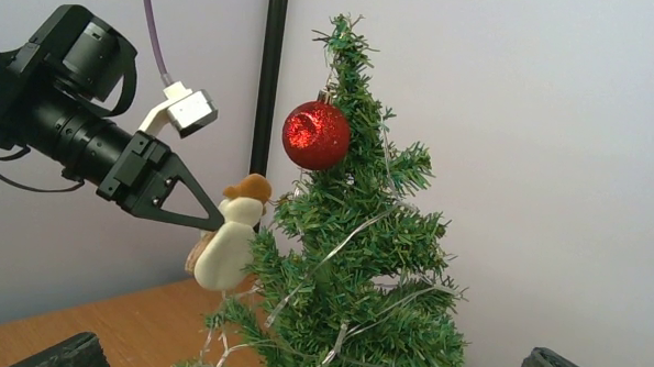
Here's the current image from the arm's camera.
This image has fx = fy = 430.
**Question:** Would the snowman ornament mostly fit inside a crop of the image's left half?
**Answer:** Yes.

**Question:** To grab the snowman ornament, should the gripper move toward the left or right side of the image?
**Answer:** Left.

